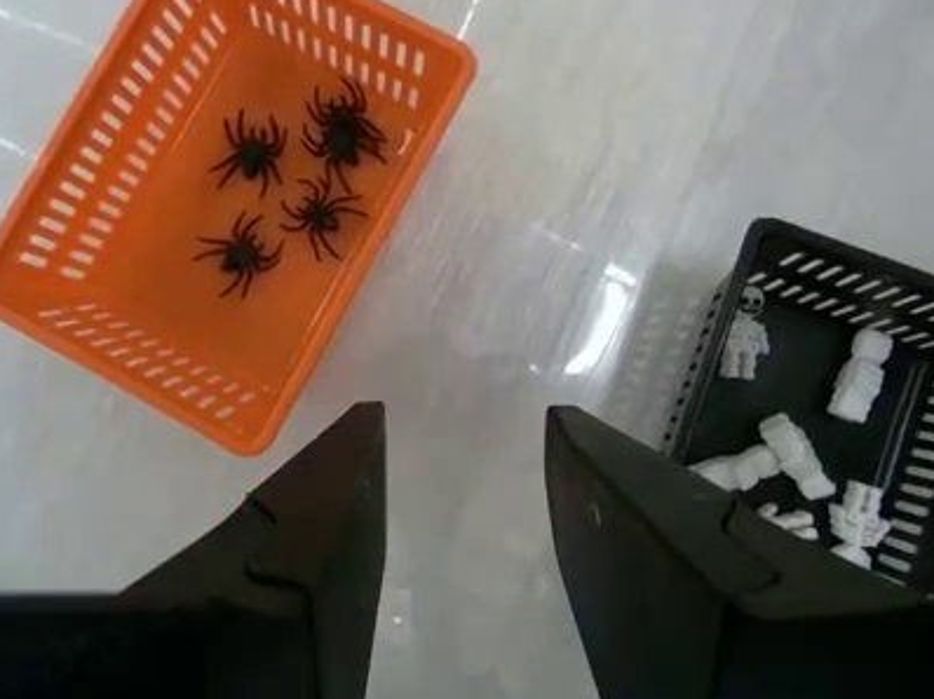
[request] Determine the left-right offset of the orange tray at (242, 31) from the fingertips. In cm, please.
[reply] 7.3cm to the left
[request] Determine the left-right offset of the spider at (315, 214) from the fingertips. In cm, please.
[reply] 4.3cm to the left
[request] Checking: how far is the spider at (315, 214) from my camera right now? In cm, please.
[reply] around 29.8cm
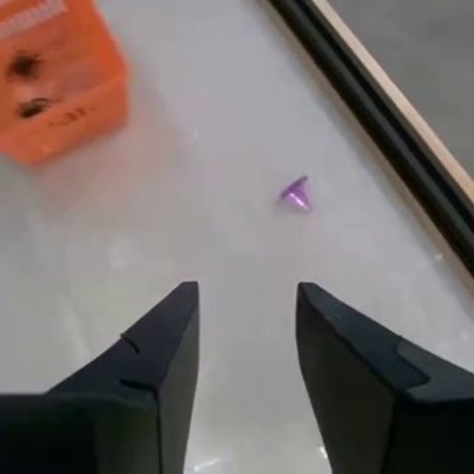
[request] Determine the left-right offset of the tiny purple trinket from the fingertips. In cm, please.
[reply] 4.4cm to the right
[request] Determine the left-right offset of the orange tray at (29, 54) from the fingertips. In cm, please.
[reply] 16.9cm to the left
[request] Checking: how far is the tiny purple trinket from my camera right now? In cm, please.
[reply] around 30.0cm
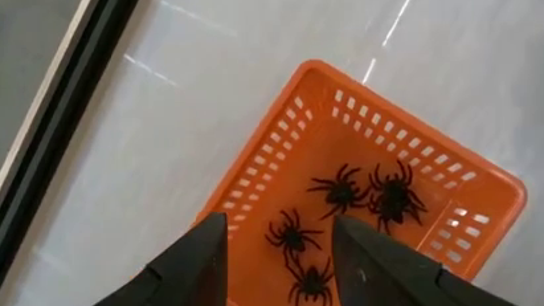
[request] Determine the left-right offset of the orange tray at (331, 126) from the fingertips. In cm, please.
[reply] 4.0cm to the right
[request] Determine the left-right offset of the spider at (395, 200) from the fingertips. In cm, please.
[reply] 7.3cm to the right
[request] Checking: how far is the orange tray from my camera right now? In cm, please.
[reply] around 24.5cm
